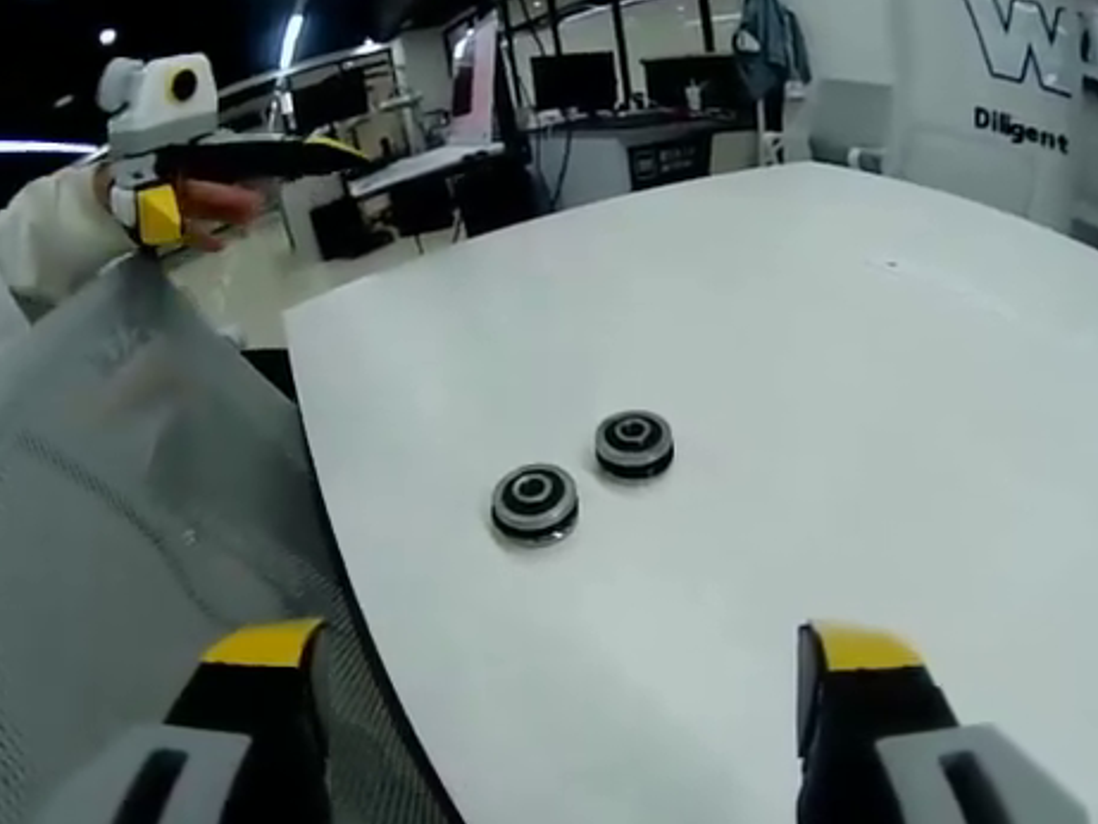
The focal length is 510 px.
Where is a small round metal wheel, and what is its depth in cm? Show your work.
Position in the image: (534, 506)
Edge pixels: (494, 503), (577, 503)
Size in pixels = 577 − 494 = 83 px
Real size ≈ 4.1 cm
Depth = focal length × real size / size in pixels = 510 × 4.1 / 83 = 25.2 cm
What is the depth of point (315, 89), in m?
2.822
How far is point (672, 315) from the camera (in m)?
0.418
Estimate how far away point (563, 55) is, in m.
2.384
